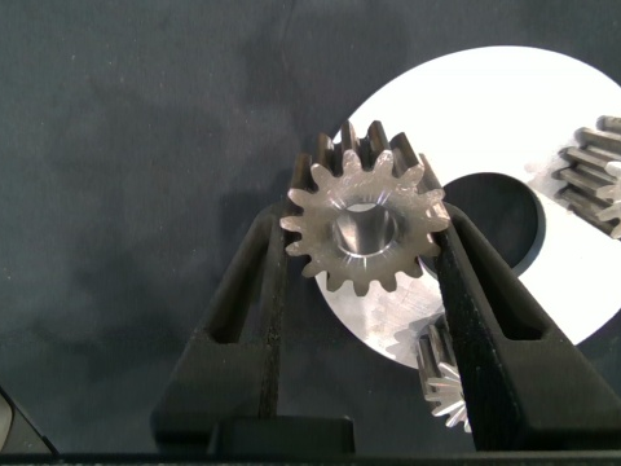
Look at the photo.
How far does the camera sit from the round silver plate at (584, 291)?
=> Estimated at 168 millimeters.
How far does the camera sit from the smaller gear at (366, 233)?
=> Estimated at 112 millimeters.
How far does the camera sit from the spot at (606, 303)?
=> Estimated at 170 millimeters.
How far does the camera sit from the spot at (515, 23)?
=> Estimated at 144 millimeters.
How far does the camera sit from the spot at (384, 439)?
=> Estimated at 214 millimeters.
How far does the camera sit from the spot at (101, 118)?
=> Estimated at 171 millimeters.
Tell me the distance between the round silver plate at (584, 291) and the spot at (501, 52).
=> About 101 millimeters apart.
